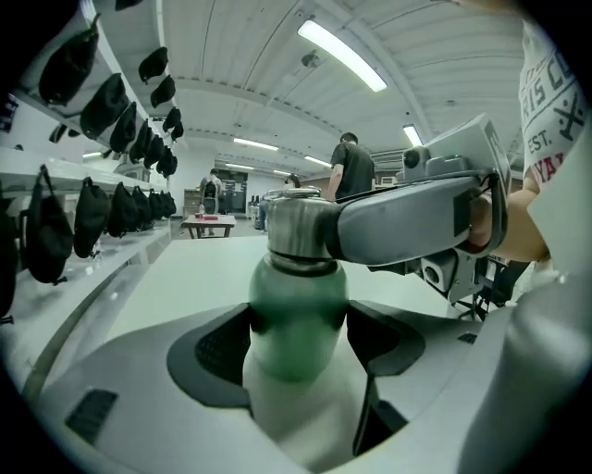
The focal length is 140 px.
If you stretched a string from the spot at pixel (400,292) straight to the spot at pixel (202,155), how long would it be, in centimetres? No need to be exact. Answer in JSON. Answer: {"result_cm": 549}
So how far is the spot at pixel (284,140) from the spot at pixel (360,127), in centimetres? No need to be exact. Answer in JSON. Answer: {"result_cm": 210}
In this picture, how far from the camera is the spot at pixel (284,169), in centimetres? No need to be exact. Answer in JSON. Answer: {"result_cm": 481}
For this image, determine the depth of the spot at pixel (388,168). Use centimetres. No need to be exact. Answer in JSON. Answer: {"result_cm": 373}
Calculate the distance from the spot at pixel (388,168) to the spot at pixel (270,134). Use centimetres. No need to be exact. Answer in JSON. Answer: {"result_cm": 372}
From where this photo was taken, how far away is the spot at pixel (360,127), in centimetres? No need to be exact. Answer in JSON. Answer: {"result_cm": 249}
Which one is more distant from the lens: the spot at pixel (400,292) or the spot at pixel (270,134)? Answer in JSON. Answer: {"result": "spot at pixel (270,134)"}
